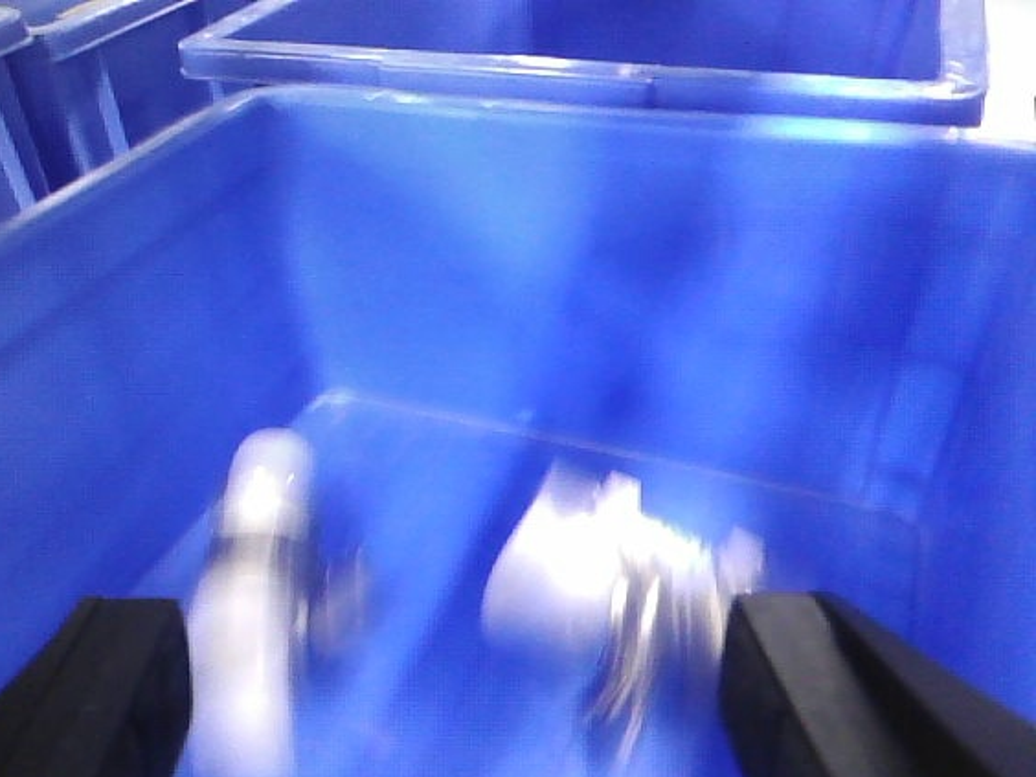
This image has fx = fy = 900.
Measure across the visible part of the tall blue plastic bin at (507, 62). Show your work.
Physical size ≈ 34.2 cm
Opposite edges: (184, 62), (985, 62)
Apparent size = 985 − 184 = 801 px
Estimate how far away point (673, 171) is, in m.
0.332
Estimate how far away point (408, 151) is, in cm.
37.0
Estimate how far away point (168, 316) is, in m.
0.360
